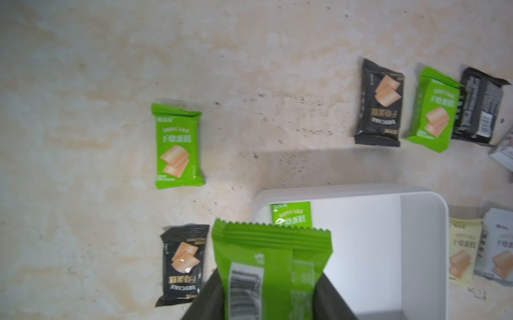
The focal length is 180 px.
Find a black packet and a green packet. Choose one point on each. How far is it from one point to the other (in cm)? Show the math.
Black packet: pixel (182, 266), depth: about 19.0 cm
Green packet: pixel (271, 250), depth: about 6.8 cm
Difference in the image plane: about 11.2 cm
Depth difference = 19.0 - 6.8 = 12.2 cm
Distance = sqrt(difference in the image plane^2 + depth difference^2) = sqrt(11.2^2 + 12.2^2) = 16.6 cm
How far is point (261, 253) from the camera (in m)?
0.068
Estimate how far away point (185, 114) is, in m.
0.181
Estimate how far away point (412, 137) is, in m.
0.211
